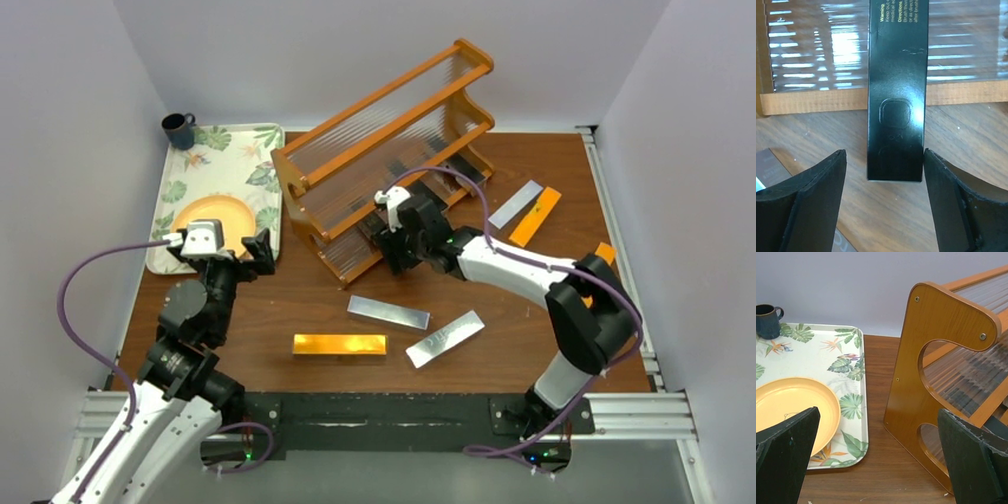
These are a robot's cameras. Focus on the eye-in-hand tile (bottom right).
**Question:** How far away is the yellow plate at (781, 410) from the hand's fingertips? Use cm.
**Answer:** Approximately 35.1 centimetres.

